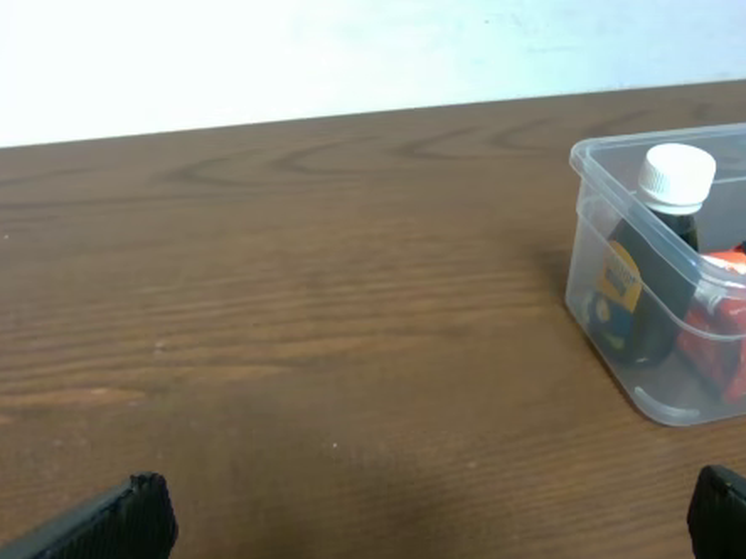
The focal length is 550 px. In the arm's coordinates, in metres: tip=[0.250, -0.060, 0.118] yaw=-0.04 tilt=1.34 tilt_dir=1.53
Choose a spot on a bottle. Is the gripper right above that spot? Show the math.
Bottle: at (628, 320)
Where the gripper would land: below the image
Error right in the image ≈ 0.105 m
Error up in the image ≈ 0.150 m
Image right, in the arm's axes = (cos(yaw), sin(yaw)) = (cos(-0.04), sin(-0.04)) = (0.999, -0.040)
Image up, in the arm's axes = (-sin(yaw), cos(yaw)) = (0.040, 0.999)
Move = error right × image right + error up × image up = 0.105 × (0.999, -0.040) + 0.150 × (0.040, 0.999) = (0.111, 0.146) m
Goal = tip + move = (0.250, -0.060) + (0.111, 0.146) = (0.361, 0.086) m
Distance to move = √(0.111² + 0.146²) = 0.183 m
Lined up (within 0.02 m)? 0.183 ≥ 0.02, so no
